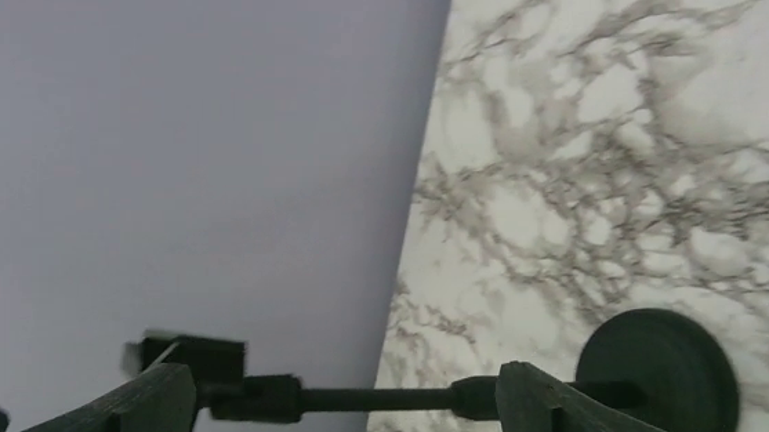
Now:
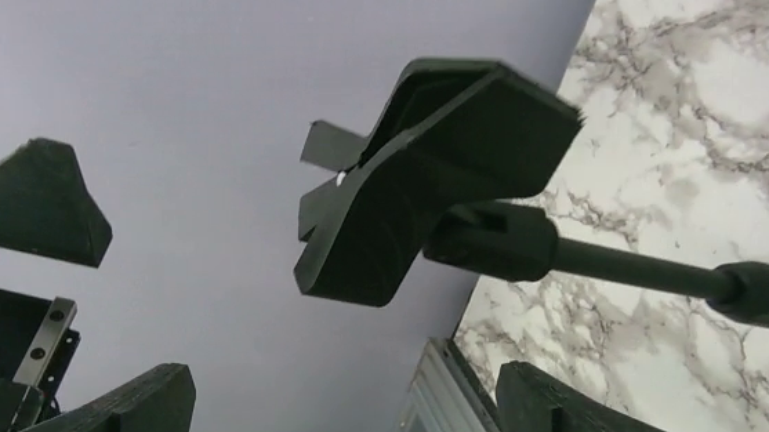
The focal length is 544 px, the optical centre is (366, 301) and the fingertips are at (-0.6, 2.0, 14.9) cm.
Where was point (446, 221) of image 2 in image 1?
[219, 396]
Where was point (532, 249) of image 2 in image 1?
[284, 402]
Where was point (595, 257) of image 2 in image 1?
[341, 397]
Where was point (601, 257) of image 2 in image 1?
[346, 396]
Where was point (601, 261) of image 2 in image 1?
[347, 398]
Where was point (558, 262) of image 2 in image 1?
[309, 406]
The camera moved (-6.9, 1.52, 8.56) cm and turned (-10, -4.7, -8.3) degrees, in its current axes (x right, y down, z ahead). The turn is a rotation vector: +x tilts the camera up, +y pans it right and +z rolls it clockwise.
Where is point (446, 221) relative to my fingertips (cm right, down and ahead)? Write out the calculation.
Same point in image 1: (219, 396)
Lens distortion: small
Corrected for the turn = (219, 396) rotated by (10, 4.7, 8.3) degrees = (262, 281)
Shift in x = 262 - 446 = -184 px
Pixels from centre = 262 - 366 = -104 px
Depth = (focal length × move right - pixels from centre × move ahead) / shift = (544 × (-6.9) - (-104) × 8.56) / (-184) = (-3753.6 - (-890.24)) / (-184) = -2863.36 / (-184) = 15.6 cm
Right of the camera = (x - centre x) × depth / focal length = (446 - 366) × 15.6 / 544 = 2.3 cm
Down from the camera = (y - centre y) × depth / focal length = (221 - 301) × 15.6 / 544 = -2.3 cm
From the fingertips = (right, down, depth) - fingertips = (2.3, -2.3, 15.6) - (-0.6, 2.0, 14.9) = (2.9, -4.3, 0.7) cm
Would the fingertips close on that exact spot? no
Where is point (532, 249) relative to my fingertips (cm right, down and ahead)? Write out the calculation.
Same point in image 1: (284, 402)
Lens distortion: small
Corrected for the turn = (284, 402) rotated by (10, 4.7, 8.3) degrees = (323, 296)
Shift in x = 323 - 532 = -209 px
Pixels from centre = 323 - 366 = -43 px
Depth = (focal length × move right - pixels from centre × move ahead) / shift = (544 × (-6.9) - (-43) × 8.56) / (-209) = (-3753.6 - (-368.08)) / (-209) = -3385.52 / (-209) = 16.2 cm
Right of the camera = (x - centre x) × depth / focal length = (532 - 366) × 16.2 / 544 = 4.9 cm
Down from the camera = (y - centre y) × depth / focal length = (249 - 301) × 16.2 / 544 = -1.5 cm
From the fingertips = (right, down, depth) - fingertips = (4.9, -1.5, 16.2) - (-0.6, 2.0, 14.9) = (5.5, -3.5, 1.3) cm
Would the fingertips close on that exact spot? no
